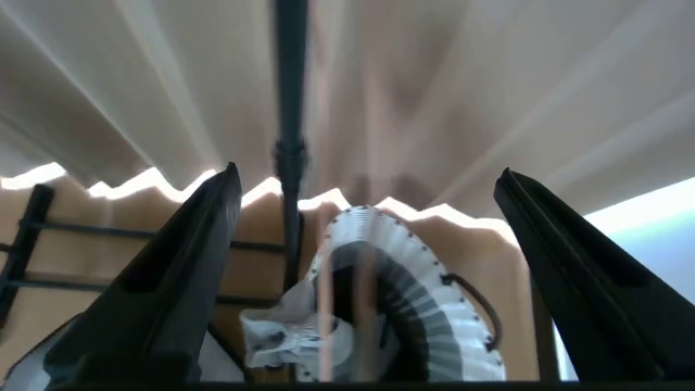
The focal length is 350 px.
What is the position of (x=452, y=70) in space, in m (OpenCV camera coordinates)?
(0.167, -0.195, 0.545)

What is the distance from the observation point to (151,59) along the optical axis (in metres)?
0.513

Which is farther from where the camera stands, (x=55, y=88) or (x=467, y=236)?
(x=467, y=236)

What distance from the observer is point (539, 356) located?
104.2 centimetres

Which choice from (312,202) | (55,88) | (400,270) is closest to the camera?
(55,88)

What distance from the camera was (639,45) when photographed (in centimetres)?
48.9

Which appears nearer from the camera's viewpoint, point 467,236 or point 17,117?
point 17,117

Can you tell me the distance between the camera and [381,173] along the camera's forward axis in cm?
92.3

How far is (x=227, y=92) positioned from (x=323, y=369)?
0.484 meters

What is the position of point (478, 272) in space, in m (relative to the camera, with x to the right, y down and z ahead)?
(0.446, 0.253, 1.172)

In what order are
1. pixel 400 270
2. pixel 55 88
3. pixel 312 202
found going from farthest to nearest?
pixel 312 202 > pixel 400 270 > pixel 55 88

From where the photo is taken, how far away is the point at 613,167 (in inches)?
32.58

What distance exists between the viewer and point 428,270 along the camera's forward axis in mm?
681

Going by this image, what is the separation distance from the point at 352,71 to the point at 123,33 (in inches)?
12.36

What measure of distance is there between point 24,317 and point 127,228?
31.6 centimetres

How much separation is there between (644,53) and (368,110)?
0.419 m

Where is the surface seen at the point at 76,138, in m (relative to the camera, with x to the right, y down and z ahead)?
(-0.587, -0.126, 0.768)

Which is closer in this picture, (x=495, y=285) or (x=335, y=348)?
(x=335, y=348)

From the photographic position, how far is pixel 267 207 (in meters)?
1.028

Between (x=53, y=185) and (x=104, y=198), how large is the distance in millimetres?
141

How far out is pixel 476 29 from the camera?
1.531 ft

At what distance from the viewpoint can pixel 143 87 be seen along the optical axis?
577 mm

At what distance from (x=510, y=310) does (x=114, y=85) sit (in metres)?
1.226
